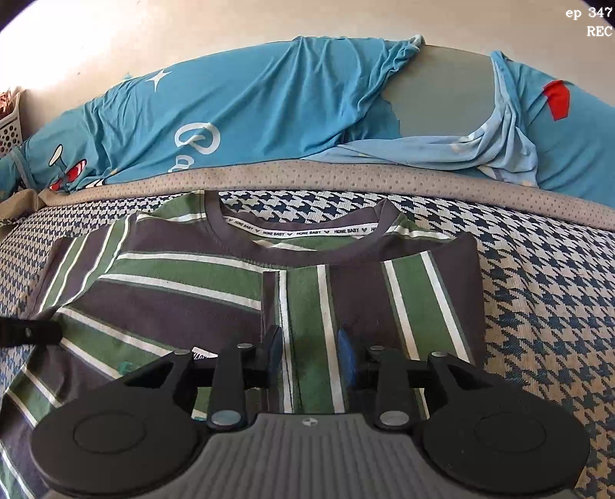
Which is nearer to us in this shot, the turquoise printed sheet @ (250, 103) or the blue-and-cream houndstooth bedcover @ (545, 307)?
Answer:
the blue-and-cream houndstooth bedcover
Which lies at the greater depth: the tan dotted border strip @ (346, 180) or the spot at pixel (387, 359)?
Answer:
the tan dotted border strip @ (346, 180)
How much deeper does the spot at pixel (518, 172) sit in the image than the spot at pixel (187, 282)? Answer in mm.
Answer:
48 millimetres
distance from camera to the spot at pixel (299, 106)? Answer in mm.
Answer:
297 millimetres
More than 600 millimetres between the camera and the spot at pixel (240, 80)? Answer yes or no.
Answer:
no
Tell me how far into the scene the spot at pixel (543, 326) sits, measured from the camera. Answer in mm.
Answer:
157 millimetres
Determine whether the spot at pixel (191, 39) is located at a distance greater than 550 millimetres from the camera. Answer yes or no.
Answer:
no
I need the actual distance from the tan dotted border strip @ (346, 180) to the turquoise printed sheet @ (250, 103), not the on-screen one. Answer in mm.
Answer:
154 millimetres
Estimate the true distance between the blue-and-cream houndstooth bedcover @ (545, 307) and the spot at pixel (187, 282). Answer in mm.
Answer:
286 millimetres
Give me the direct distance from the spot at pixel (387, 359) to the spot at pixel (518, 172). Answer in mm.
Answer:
315 millimetres
